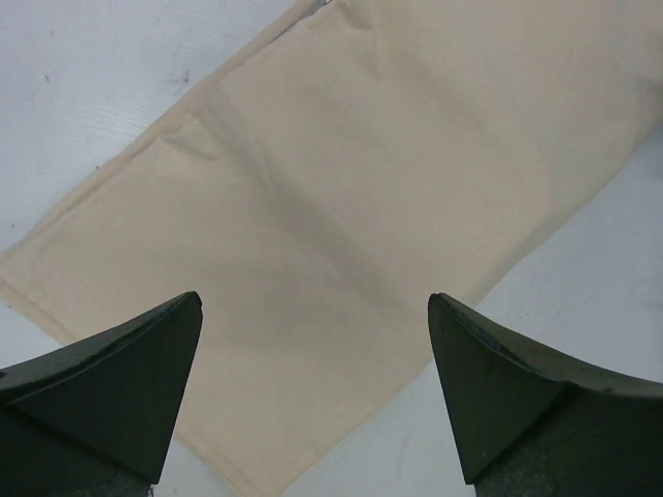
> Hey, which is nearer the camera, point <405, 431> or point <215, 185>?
point <215, 185>
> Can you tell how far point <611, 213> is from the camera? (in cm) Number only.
41.0
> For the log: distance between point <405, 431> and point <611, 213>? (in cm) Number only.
30.2
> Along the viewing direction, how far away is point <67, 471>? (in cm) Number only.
7.4
